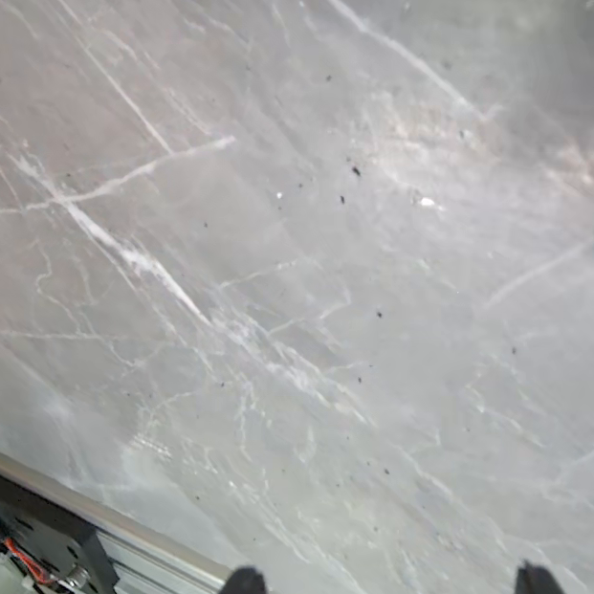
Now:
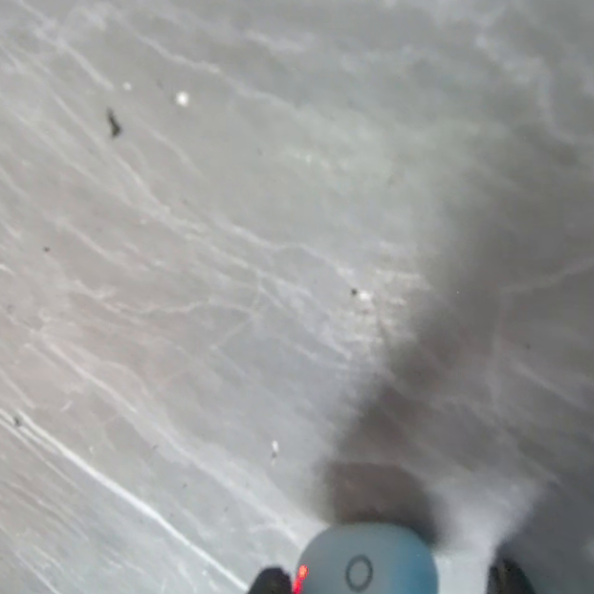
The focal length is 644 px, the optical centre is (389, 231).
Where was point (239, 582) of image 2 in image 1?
[341, 5]
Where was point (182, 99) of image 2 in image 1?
out of view
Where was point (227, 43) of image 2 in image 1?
out of view
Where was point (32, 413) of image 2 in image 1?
out of view
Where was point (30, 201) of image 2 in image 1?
out of view
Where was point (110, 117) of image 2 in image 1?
out of view
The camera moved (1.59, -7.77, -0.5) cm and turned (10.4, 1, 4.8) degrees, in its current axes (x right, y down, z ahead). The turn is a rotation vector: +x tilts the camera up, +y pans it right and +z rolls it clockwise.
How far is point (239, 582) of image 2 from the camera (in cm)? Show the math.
In image 1: (341, 5)
Lens distortion: small, but non-square pixels can throw off triangulation
Depth by eye ≈ 12.2 cm
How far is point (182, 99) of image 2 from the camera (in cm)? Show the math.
In image 1: out of view, so can't triangulate
Depth by eye ≈ 8.0 cm
